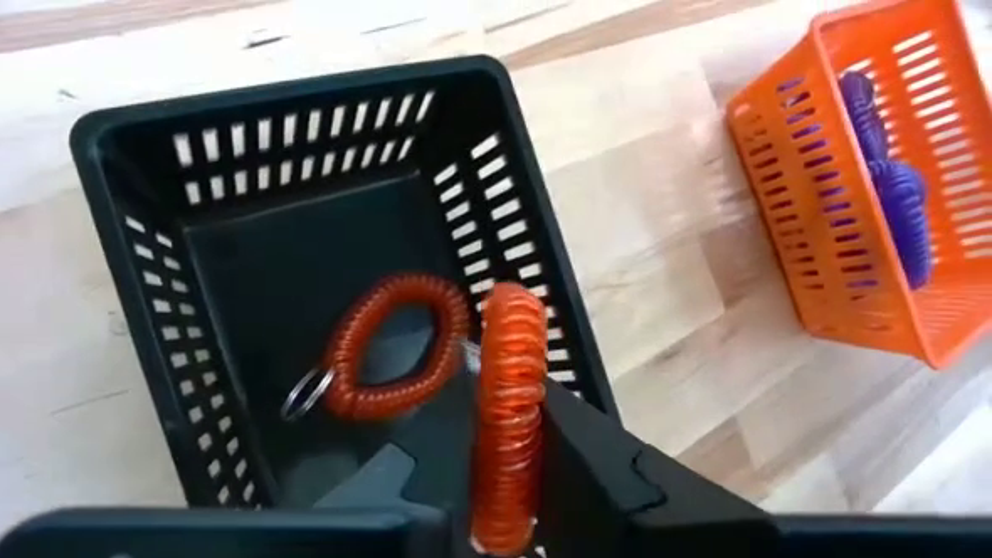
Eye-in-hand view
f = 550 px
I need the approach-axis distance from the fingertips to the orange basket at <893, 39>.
21.0 cm
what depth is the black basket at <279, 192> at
18.0 cm
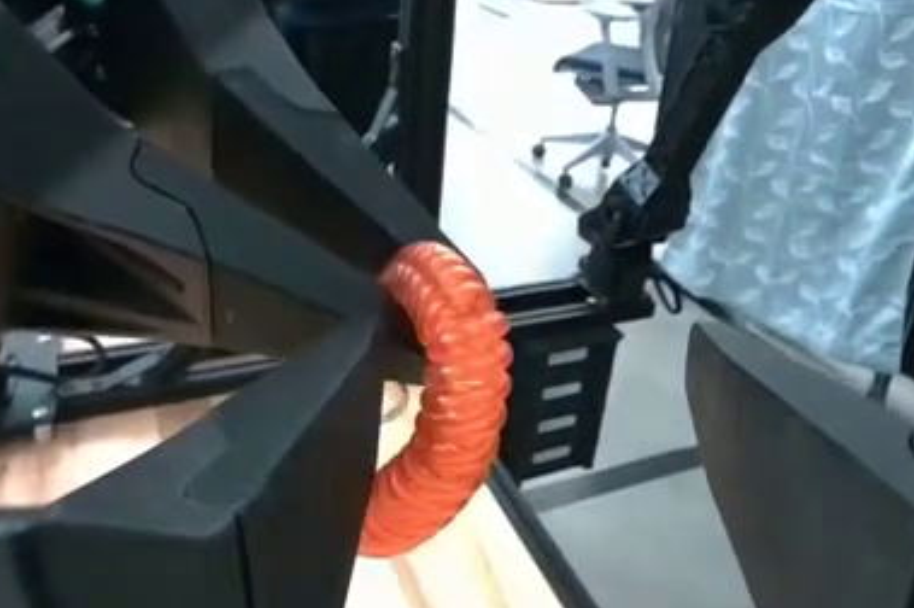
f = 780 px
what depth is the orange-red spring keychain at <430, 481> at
11.4 cm
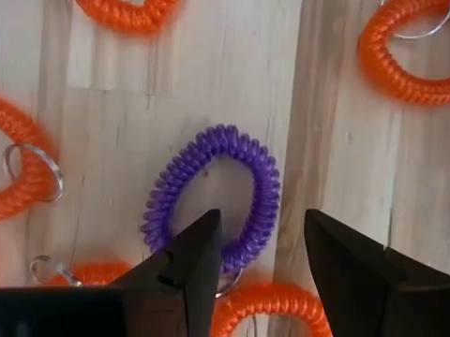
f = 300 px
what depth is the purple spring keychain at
11.4 cm
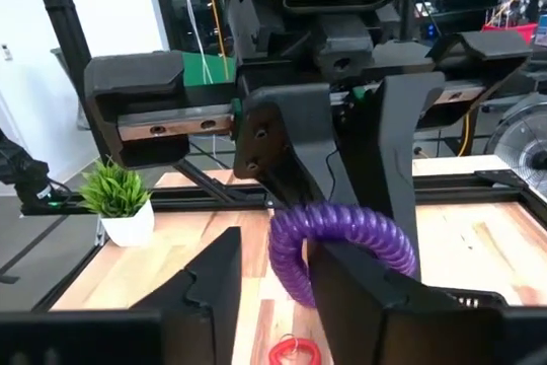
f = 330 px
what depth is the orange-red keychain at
37.7 cm
